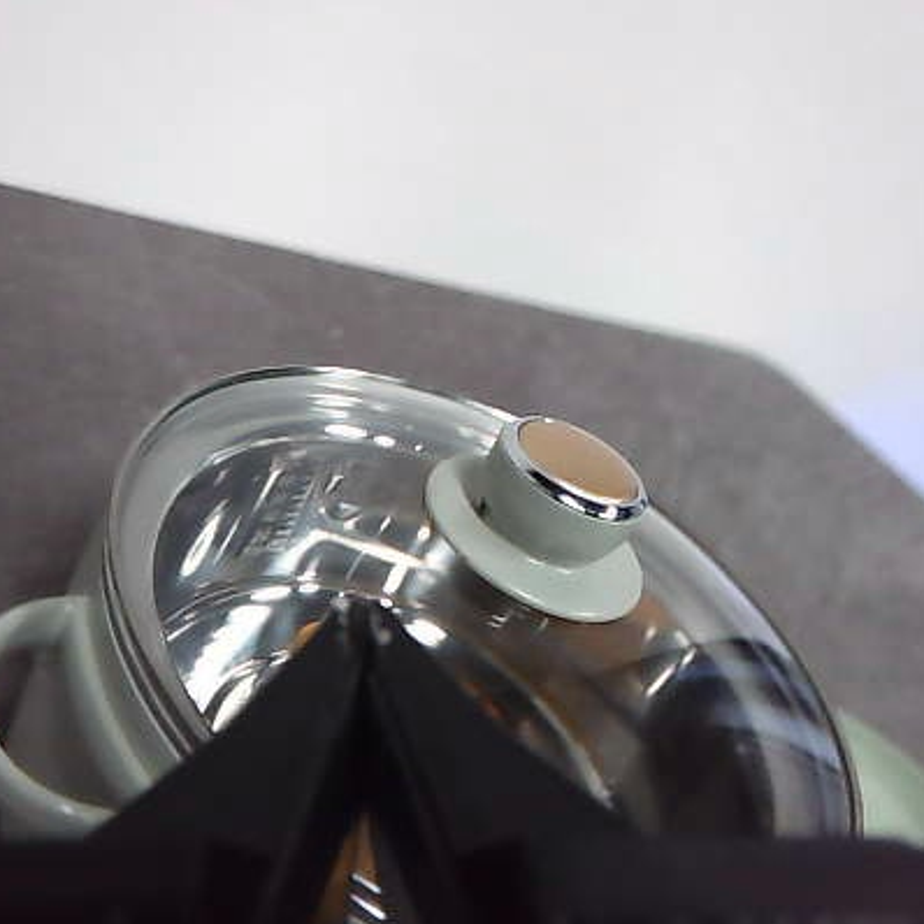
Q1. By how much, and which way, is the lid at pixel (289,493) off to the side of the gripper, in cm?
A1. From here, 2.7cm left.

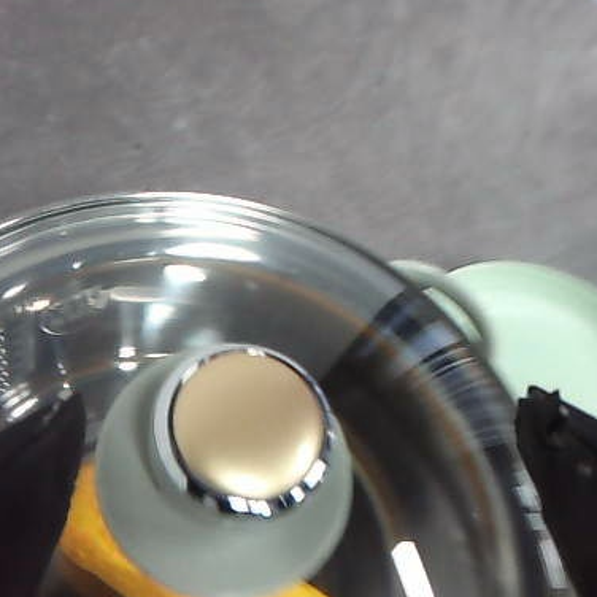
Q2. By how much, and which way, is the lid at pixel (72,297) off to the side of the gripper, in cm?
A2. From here, 8.9cm left.

